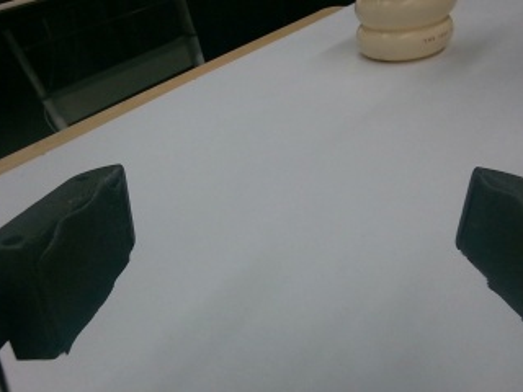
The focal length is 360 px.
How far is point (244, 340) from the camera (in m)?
0.17
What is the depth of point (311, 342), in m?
0.16
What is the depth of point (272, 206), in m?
0.24
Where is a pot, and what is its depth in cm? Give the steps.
Pixel: (402, 36)
Opposite edges: (358, 31), (451, 31)
Span in the image = 451 - 358 = 93 px
Physical span: about 9.7 cm
Distance = focal length * physical span / span in the image = 360 * 9.7 / 93 = 37.5 cm
